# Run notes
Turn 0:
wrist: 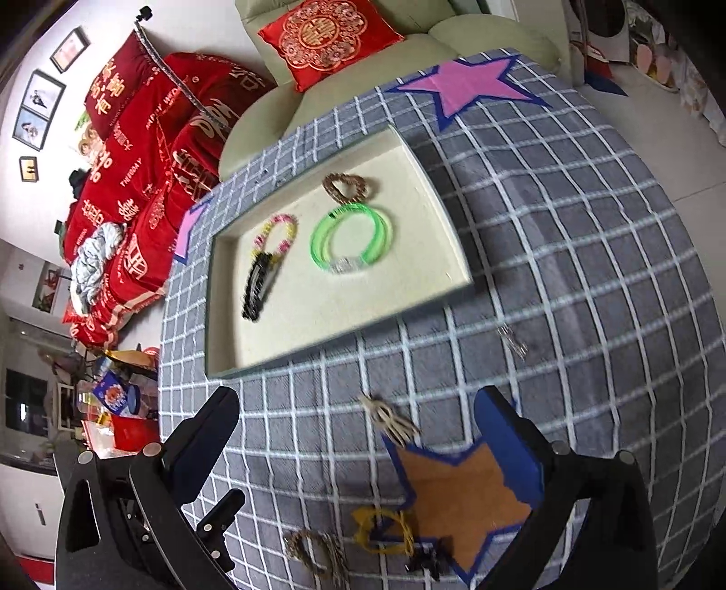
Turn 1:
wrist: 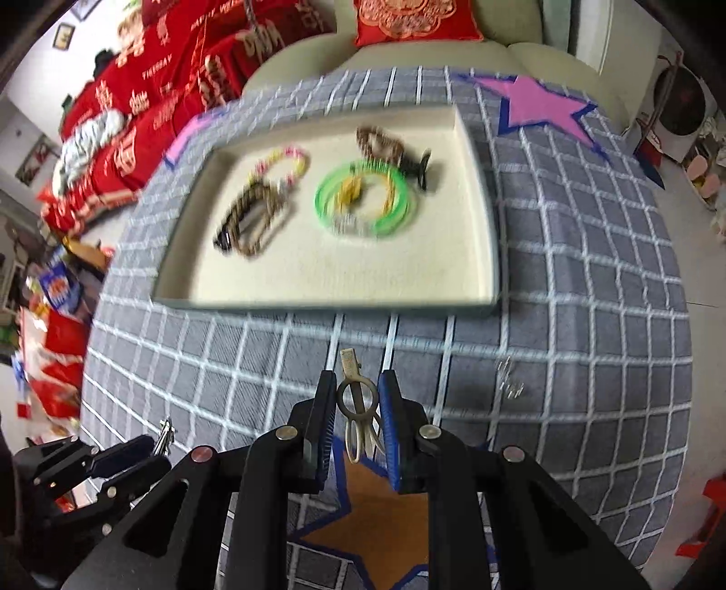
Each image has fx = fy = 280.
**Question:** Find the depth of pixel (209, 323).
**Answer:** ~246 mm

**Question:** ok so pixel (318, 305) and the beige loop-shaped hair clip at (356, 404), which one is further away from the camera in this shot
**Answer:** Pixel (318, 305)

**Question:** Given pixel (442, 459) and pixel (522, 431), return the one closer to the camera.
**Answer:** Pixel (442, 459)

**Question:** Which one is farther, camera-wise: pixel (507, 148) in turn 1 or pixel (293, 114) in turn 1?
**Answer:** Pixel (293, 114) in turn 1

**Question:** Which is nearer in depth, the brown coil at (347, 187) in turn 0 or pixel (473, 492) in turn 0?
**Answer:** Pixel (473, 492) in turn 0

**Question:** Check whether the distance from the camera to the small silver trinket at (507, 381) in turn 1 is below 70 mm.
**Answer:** No

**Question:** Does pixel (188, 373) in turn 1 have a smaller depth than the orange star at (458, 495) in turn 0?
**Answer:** No

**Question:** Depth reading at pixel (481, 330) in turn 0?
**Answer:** ~195 mm

